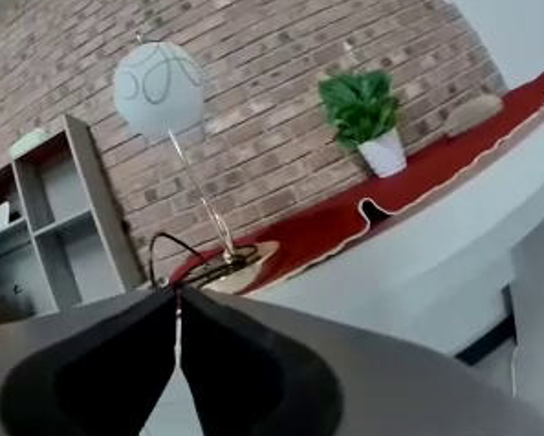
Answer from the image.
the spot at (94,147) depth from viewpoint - 79 cm
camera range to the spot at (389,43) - 83 cm
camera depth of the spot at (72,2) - 72 cm
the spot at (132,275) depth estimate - 77 cm
